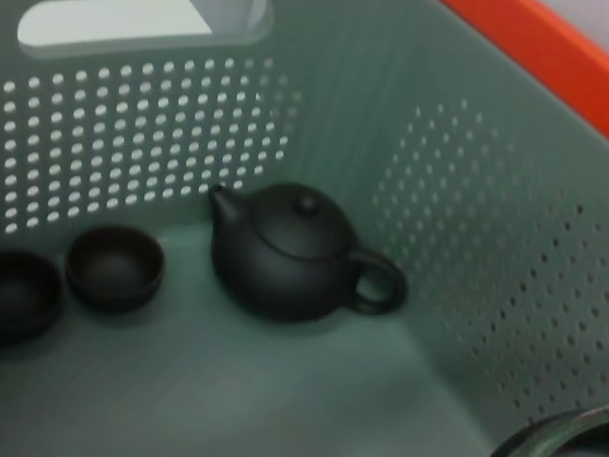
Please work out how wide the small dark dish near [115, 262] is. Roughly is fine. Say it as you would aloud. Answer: Five centimetres
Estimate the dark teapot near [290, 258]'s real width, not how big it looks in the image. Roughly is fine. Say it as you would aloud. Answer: Eight centimetres
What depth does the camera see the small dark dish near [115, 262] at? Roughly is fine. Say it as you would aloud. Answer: Thirty-nine centimetres
